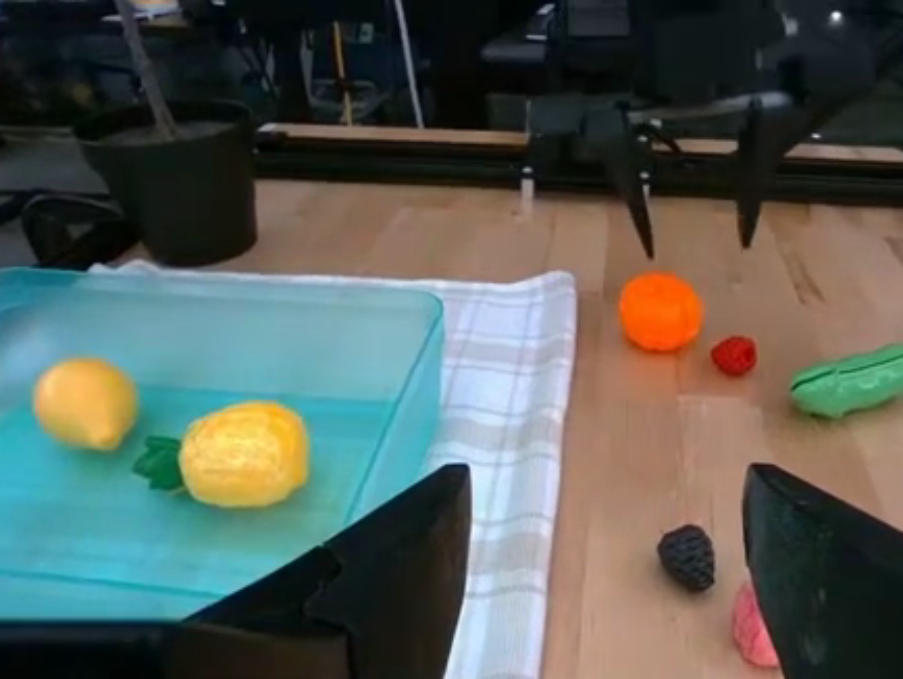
So that the arms' paths don't cross, which object should the right-hand arm in the image handle, the yellow toy pineapple at pixel [236, 461] or the lemon at pixel [82, 388]?

the yellow toy pineapple

Is pulling the lemon at pixel [82, 388] to the left in the photo a way to move it away from the yellow toy pineapple at pixel [236, 461]?

yes

